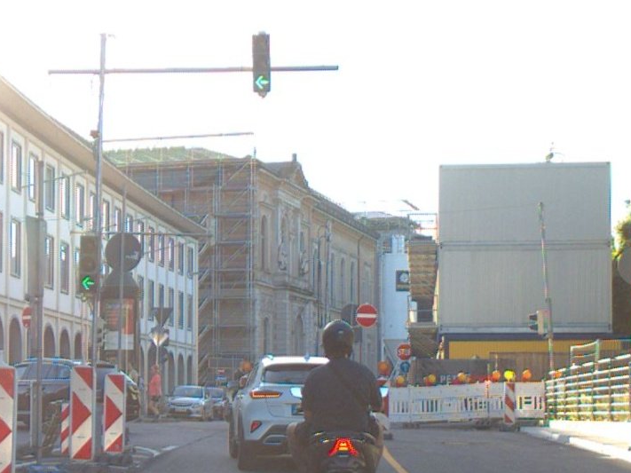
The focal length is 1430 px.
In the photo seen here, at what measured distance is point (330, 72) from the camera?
21368 mm

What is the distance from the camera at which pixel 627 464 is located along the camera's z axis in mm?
21701

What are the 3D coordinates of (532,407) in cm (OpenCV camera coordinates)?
(592, 450, 3977)

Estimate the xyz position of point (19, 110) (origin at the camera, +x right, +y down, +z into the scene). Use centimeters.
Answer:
(-1143, -466, 5506)

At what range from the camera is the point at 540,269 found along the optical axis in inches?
2046

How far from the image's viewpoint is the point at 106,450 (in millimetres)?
19486

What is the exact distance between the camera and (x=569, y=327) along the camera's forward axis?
5166 centimetres

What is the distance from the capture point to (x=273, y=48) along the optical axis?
2135 centimetres

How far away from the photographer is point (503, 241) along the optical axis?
2055 inches

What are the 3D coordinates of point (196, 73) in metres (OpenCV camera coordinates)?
(-1.78, -2.32, 21.42)

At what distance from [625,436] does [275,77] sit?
1048 centimetres

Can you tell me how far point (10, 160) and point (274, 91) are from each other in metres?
35.7

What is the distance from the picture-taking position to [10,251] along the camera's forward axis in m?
55.1

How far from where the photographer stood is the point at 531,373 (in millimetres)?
39824
